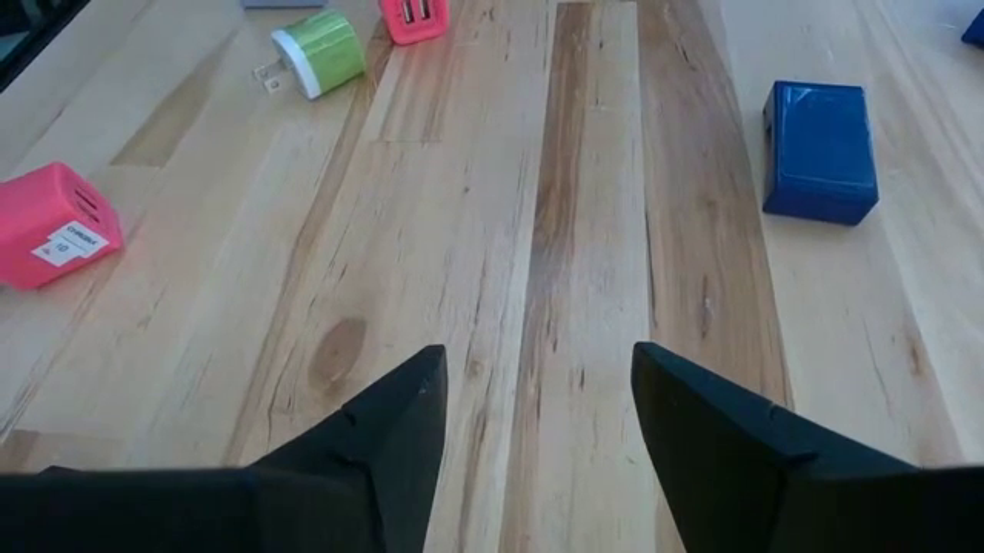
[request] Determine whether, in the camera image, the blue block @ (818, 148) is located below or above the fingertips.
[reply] above
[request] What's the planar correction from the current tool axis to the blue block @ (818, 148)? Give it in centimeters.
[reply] 11.0 cm to the right; 3.7 cm up
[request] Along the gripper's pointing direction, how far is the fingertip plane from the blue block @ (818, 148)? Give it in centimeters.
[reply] 9.7 cm
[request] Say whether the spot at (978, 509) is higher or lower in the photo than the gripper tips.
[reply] lower
